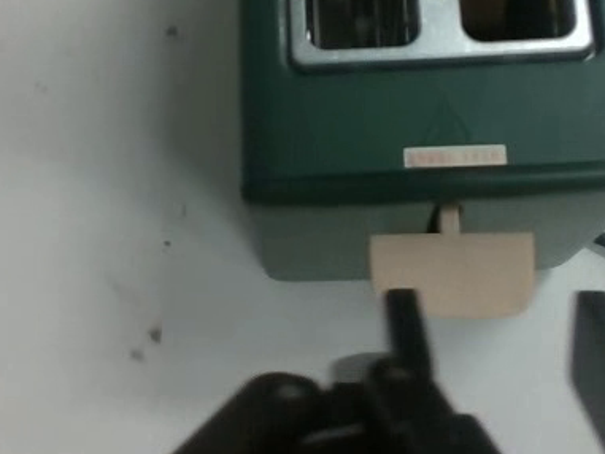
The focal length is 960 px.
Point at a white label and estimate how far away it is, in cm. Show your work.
Pixel: (445, 157)
Edge pixels: (403, 159), (505, 154)
Span in pixels = √((505 - 403)² + (159 - 154)²) = 102 px
Actual span ≈ 3.1 cm
Distance from the camera = focal length · actual span / span in pixels = 960 · 3.1 / 102 = 29.2 cm
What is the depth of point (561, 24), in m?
0.309
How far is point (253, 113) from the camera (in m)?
0.299
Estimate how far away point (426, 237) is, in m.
0.298
